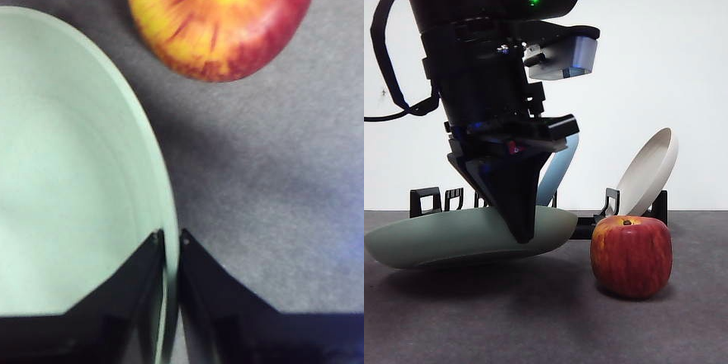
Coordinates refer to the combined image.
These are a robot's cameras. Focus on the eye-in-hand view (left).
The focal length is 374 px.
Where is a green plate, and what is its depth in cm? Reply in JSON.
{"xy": [25, 191], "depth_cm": 19.2}
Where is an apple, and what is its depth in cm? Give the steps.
Location: (223, 18)
Opposite edges: (136, 25), (299, 25)
Size in the image = 299 - 136 = 163 px
True size ≈ 6.6 cm
Distance from the camera = focal length * true size / size in the image = 374 * 6.6 / 163 = 15.1 cm
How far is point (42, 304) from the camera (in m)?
0.189
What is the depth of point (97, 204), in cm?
17.6
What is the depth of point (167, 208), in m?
0.120
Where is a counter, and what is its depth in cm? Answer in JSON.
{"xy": [314, 175], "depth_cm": 18.3}
